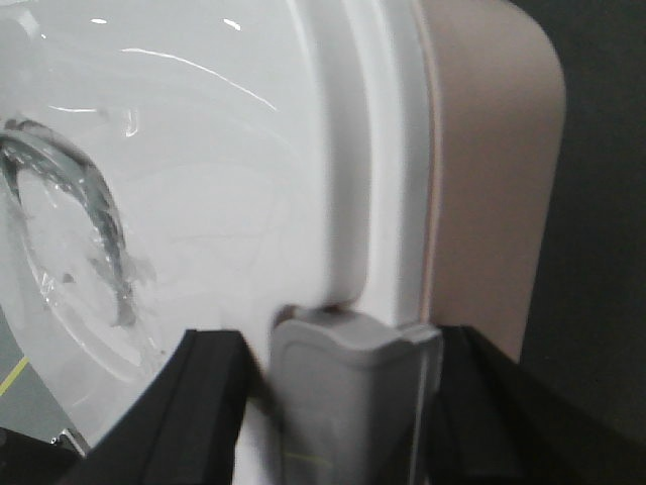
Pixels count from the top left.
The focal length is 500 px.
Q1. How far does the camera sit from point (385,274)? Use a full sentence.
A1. The scene depth at point (385,274) is 90 millimetres.

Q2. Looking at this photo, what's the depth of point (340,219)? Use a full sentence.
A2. Along the camera's viewing axis, point (340,219) is 87 millimetres out.

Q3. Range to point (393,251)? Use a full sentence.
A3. As far as I can tell, point (393,251) is 88 millimetres from the camera.

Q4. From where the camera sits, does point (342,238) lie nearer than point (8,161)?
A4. Yes

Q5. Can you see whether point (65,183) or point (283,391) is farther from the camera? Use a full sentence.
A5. Ranking point (65,183) and point (283,391) by depth, the farther comes out as point (65,183).

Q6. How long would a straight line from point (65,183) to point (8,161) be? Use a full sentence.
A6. As the crow flies, point (65,183) to point (8,161) is 52 millimetres.

